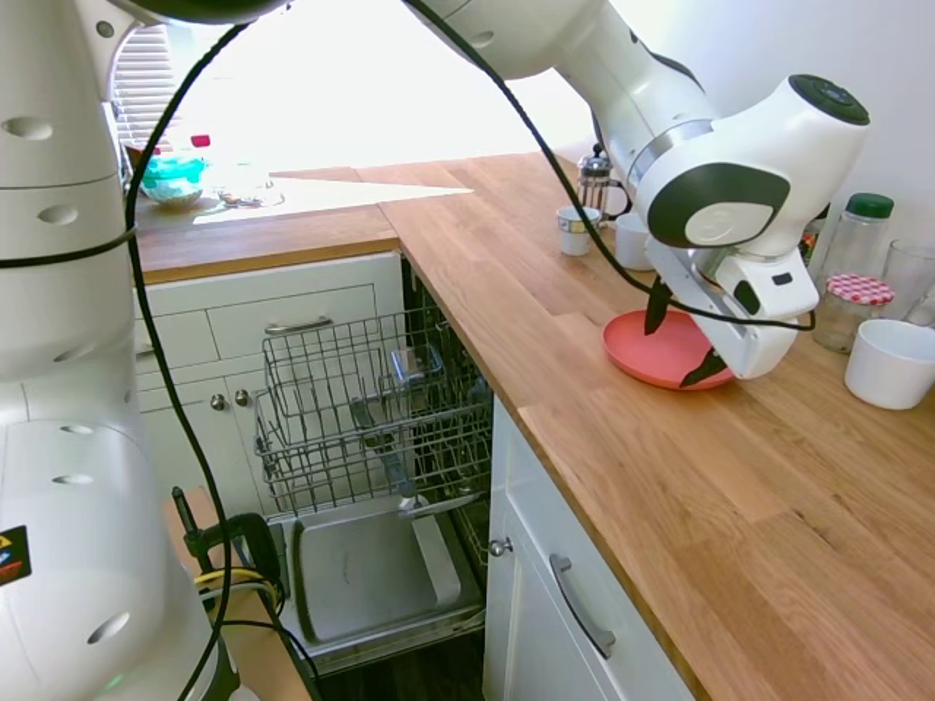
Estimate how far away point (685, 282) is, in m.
0.611
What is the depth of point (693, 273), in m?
0.599
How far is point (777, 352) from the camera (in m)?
0.537
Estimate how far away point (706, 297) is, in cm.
58.6
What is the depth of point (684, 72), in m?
0.491
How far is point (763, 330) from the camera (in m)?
0.516
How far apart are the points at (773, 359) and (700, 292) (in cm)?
9.9
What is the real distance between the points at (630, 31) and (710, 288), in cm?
26.3
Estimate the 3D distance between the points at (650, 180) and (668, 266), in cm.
20.8
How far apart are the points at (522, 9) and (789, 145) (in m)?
0.251
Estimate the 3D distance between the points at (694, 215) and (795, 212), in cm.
10.0
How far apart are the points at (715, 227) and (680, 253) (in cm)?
17.2
